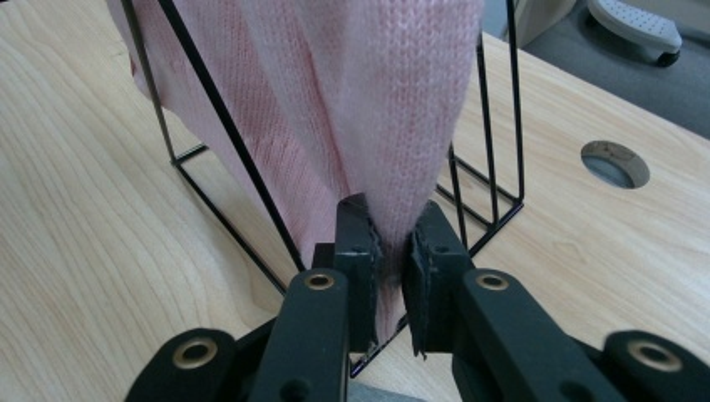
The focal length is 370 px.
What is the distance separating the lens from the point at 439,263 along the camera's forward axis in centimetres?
7.7

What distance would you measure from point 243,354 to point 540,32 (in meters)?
1.768

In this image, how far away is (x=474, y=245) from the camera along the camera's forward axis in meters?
0.228

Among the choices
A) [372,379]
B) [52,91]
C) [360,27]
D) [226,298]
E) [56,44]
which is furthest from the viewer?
[56,44]

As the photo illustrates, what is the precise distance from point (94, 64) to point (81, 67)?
0.037 feet

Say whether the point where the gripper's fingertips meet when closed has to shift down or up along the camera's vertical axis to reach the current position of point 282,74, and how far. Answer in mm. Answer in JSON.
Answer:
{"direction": "up", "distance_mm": 40}

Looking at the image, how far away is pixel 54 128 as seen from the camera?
28.0 centimetres

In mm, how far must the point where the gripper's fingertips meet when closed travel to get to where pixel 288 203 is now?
67

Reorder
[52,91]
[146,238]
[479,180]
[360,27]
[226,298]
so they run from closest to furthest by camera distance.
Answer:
[360,27] < [226,298] < [146,238] < [479,180] < [52,91]

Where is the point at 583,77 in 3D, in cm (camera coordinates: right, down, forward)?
(84.4, -45.3, 133.0)

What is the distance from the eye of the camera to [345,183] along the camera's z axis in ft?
0.414

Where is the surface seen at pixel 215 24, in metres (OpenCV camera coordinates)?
(-0.044, -0.056, 0.115)

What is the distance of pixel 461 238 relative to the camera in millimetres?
228

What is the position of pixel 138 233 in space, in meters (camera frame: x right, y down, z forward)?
(-0.136, 0.021, 0.227)

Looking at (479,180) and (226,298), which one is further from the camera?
(479,180)

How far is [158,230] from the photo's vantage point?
0.230 m

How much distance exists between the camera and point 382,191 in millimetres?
86

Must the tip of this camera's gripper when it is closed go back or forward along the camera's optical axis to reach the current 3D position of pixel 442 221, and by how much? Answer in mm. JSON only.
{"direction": "back", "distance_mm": 21}

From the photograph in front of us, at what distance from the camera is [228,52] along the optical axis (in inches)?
4.94

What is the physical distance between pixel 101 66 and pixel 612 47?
1763 millimetres

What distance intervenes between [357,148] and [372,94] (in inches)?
0.77

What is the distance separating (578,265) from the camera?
22.5 centimetres

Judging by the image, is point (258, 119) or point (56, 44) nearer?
point (258, 119)

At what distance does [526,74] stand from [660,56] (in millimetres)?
1531

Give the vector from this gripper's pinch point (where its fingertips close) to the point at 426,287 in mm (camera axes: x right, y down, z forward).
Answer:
(7, 12, -35)

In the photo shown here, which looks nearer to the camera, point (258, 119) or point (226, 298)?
point (258, 119)

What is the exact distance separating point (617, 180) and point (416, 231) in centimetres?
26.5
